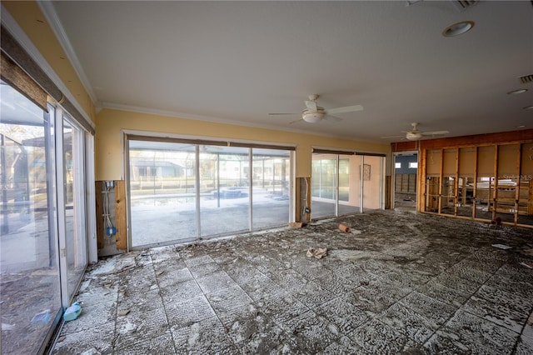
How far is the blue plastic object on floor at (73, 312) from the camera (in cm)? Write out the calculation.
Edge pixels: (63, 320), (81, 305)
Physical span ≈ 23.3 cm
Span in pixels = √((81 − 63)² + (320 − 305)²) = 23 px
Focal length ≈ 220 px
Depth = focal length × physical span ÷ span in pixels = 220 × 23.3 ÷ 23 = 222.9 cm
